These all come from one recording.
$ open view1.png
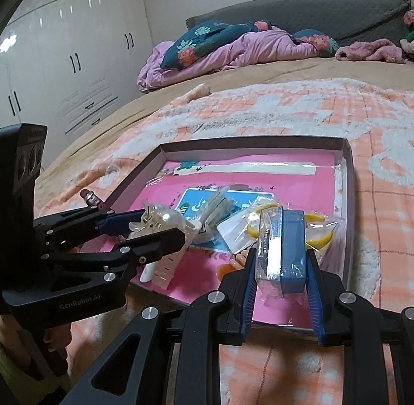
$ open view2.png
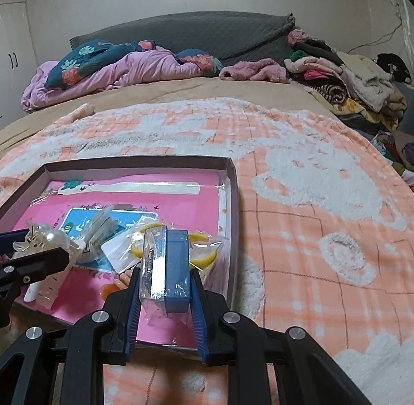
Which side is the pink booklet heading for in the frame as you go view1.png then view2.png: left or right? Left
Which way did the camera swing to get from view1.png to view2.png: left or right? Right
